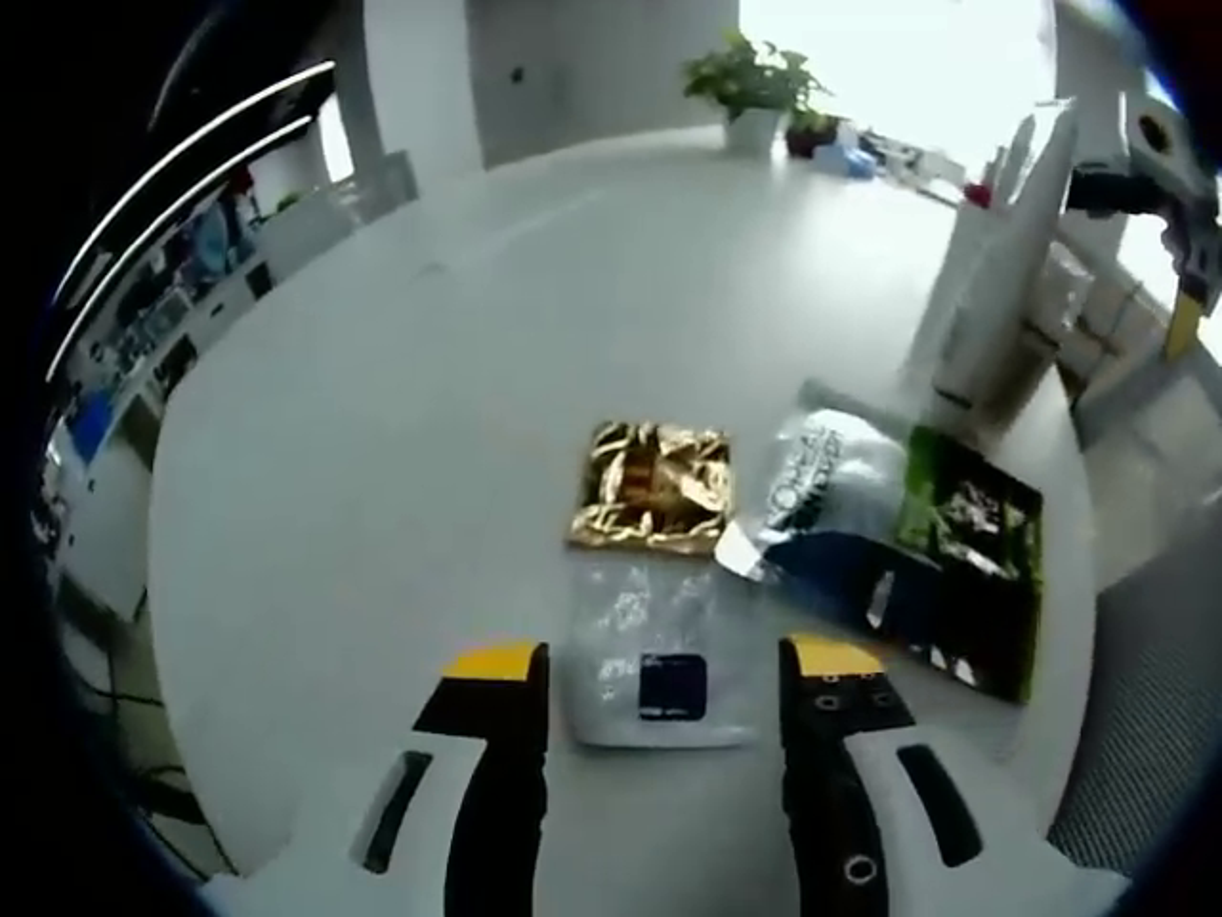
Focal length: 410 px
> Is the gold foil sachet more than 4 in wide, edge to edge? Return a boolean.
false
